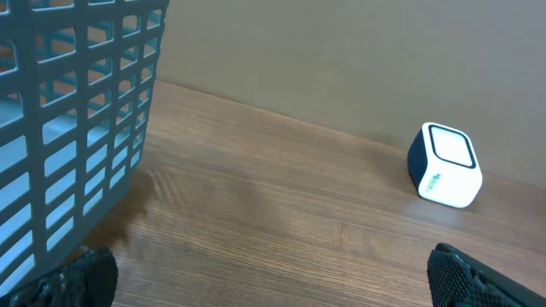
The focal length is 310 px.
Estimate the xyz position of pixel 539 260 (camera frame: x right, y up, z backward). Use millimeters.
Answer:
(370, -149, -415)

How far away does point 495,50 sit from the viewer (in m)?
0.517

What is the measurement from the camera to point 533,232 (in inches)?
18.59

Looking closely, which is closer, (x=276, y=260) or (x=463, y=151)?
(x=276, y=260)

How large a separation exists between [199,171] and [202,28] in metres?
0.307

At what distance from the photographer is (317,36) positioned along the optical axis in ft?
1.786

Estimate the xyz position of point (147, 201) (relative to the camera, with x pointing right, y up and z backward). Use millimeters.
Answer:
(-138, -53, -334)

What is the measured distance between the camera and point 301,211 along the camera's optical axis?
0.380 metres

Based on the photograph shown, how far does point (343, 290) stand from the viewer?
0.296 m

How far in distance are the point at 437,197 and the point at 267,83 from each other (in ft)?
1.193

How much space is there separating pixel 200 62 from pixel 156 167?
287 millimetres

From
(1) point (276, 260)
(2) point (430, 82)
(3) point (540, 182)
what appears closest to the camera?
(1) point (276, 260)

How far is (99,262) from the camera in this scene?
83mm

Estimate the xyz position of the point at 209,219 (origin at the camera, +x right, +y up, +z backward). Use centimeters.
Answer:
(-7.0, -7.2, -33.3)

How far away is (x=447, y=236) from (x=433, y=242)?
3.5 centimetres

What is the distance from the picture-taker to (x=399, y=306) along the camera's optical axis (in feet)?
0.970

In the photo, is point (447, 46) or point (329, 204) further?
point (447, 46)

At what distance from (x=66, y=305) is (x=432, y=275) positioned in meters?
0.099

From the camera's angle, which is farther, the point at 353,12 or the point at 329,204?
the point at 353,12

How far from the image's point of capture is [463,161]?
47.1 centimetres

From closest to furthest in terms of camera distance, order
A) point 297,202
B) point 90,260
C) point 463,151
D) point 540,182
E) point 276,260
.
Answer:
point 90,260 → point 276,260 → point 297,202 → point 463,151 → point 540,182

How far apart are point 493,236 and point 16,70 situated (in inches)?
21.74

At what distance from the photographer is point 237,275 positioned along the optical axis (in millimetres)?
282
